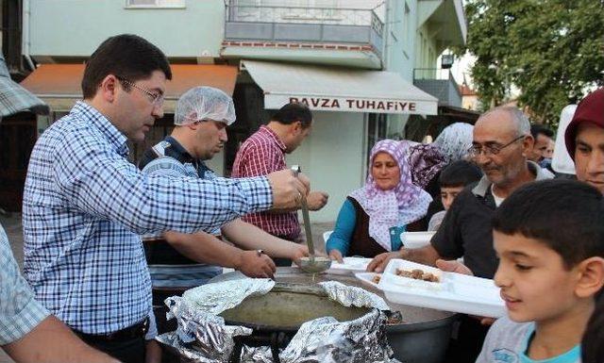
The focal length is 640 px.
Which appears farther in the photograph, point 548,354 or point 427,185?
point 427,185

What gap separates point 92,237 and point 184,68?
11.2m

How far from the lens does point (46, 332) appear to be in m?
1.60

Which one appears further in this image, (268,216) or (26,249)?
(268,216)

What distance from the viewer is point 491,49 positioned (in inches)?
927

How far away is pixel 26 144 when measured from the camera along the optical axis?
13773 mm

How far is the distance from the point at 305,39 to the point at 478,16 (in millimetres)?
15199

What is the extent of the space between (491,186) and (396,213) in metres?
1.08

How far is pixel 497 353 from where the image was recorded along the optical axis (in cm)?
169

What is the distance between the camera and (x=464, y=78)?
100 ft

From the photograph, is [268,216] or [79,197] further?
[268,216]

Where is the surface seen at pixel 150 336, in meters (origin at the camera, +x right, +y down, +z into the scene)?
(-0.53, 0.54, 2.25)

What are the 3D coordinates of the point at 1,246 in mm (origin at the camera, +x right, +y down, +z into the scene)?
(-704, 152, 1499)

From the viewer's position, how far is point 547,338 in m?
1.54

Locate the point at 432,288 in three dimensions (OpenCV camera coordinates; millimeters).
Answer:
(422, 344, 2066)

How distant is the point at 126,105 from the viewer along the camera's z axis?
1.96 metres

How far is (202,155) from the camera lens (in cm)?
299

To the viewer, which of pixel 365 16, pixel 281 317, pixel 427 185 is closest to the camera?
pixel 281 317

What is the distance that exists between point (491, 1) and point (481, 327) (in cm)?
2444

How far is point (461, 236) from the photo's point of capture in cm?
260

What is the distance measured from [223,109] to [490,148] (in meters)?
1.26

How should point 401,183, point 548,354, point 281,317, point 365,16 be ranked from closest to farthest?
point 548,354 < point 281,317 < point 401,183 < point 365,16

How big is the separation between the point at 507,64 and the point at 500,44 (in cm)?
154
